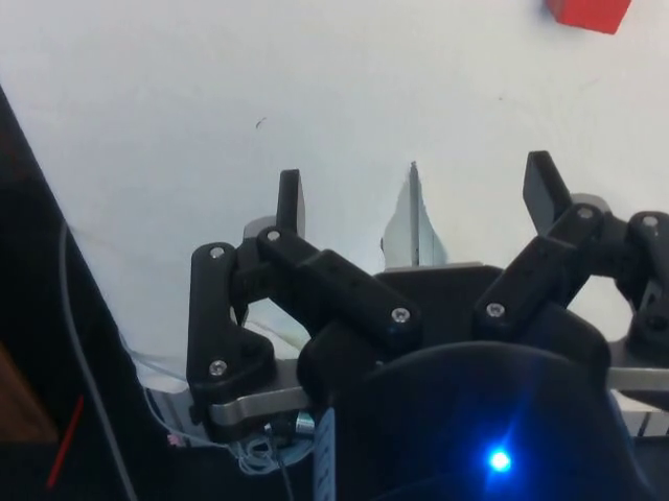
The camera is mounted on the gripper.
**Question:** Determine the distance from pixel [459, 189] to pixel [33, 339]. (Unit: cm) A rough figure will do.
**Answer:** 91 cm.

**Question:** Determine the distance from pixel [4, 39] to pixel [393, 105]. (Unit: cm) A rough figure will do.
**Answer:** 35 cm.

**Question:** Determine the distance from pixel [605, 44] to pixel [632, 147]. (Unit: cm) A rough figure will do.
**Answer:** 11 cm.

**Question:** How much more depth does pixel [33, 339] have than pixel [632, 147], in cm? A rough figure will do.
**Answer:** 58 cm.

